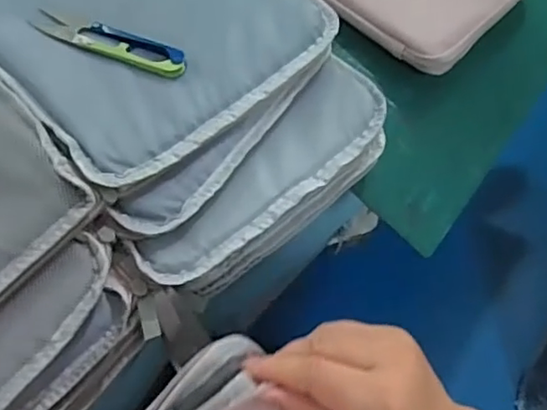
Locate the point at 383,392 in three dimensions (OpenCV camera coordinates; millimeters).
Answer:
(56, 95, 306)

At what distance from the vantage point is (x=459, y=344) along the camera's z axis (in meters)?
1.292

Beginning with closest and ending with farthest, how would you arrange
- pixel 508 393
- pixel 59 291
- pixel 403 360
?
pixel 403 360
pixel 59 291
pixel 508 393

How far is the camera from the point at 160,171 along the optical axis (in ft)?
1.300

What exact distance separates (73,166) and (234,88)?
12.1cm

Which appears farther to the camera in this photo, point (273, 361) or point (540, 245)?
point (540, 245)

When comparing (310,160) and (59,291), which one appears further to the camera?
(310,160)

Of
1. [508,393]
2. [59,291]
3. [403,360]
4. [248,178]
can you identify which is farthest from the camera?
[508,393]

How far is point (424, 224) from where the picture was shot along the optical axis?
0.534 m

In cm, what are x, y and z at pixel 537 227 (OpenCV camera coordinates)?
(58.9, 4.9, 131.3)

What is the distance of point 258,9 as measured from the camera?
468 mm

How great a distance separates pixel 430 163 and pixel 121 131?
280 mm

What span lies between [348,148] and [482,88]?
0.650 ft

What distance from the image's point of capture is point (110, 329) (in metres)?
0.374

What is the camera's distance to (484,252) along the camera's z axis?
1300 millimetres

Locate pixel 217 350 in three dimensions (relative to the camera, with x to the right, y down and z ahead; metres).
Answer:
(-0.030, 0.078, 0.329)

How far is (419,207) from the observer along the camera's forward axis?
1.767ft

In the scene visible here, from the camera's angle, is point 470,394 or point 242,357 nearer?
point 242,357

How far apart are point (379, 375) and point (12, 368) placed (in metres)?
0.202

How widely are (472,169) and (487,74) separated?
0.092 m

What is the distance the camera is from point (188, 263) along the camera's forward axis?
39.1cm

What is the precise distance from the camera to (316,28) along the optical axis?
1.483 feet

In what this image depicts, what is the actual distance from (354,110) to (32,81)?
8.82 inches
